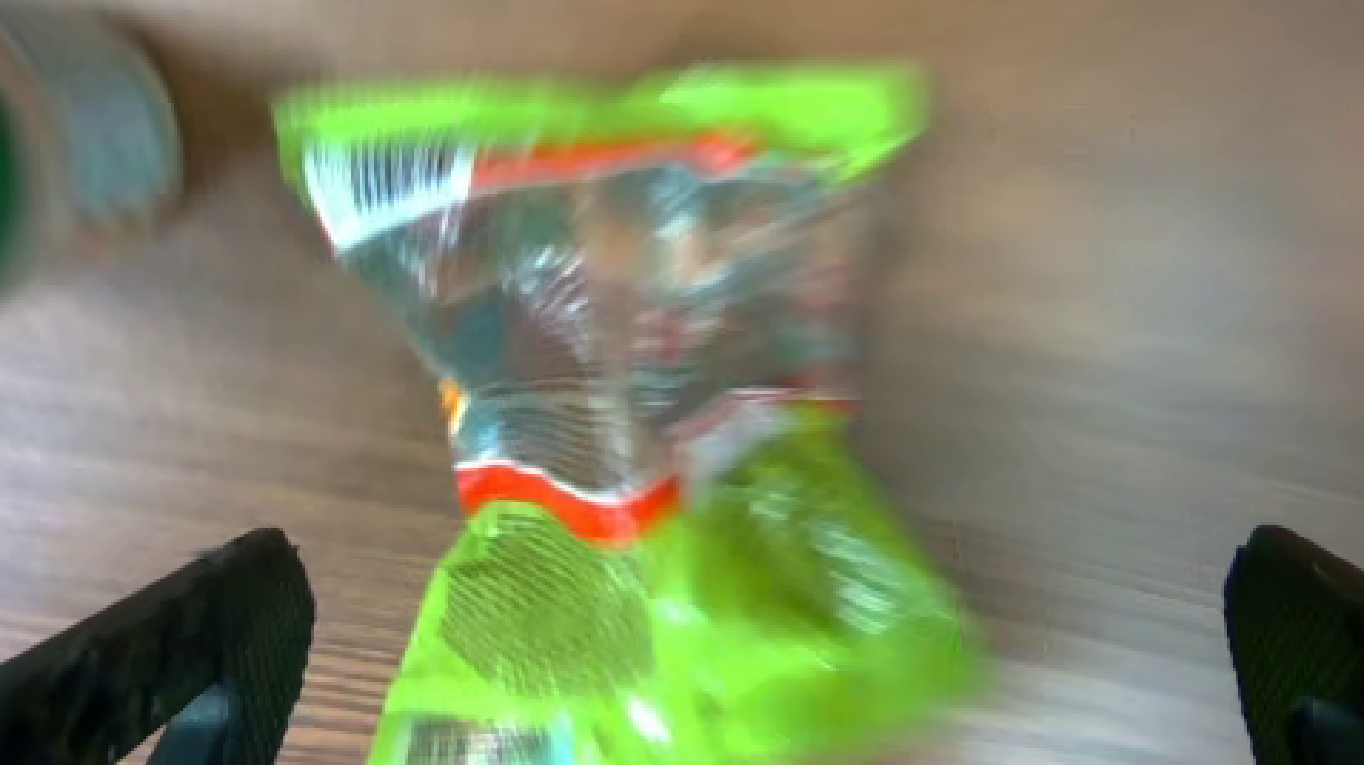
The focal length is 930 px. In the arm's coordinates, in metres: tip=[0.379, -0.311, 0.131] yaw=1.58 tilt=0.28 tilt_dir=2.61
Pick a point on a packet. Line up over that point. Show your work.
Packet: at (691, 606)
Spot straight below the gripper: (687, 275)
Offset right in the image ~ -0.003 m
Offset up in the image ~ -0.055 m
Image right, in the arm's axes = (cos(yaw), sin(yaw)) = (cos(1.58), sin(1.58)) = (-0.009, 1.000)
Image up, in the arm's axes = (-sin(yaw), cos(yaw)) = (-1.000, -0.009)
Move = offset right * image right + offset up * image up = -0.003 * (-0.009, 1.000) + (-0.055) * (-1.000, -0.009) = (0.055, -0.003) m
New position = tip + move = (0.379, -0.311) + (0.055, -0.003) = (0.434, -0.314) m
Length of the move = sqrt(0.055**2 + (-0.003)**2) = 0.055 m
Lined up before the move (within 0.02 m)? 0.055 >= 0.02, so no
